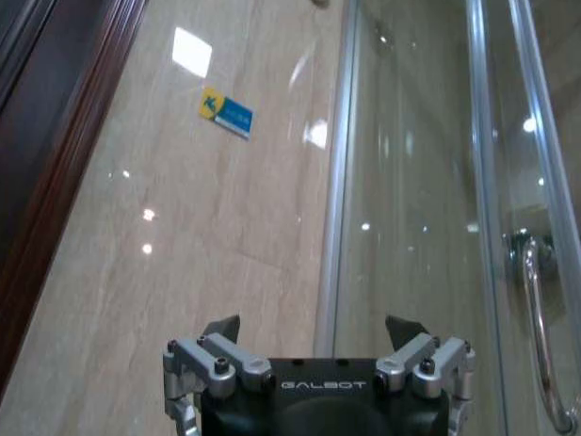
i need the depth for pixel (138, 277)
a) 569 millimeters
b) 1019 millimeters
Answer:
a
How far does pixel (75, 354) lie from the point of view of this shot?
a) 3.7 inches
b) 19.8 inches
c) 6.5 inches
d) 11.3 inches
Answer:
b
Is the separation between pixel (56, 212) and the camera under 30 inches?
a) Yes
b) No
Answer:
a
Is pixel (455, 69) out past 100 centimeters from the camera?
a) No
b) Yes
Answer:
a
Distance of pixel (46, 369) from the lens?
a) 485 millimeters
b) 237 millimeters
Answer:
a
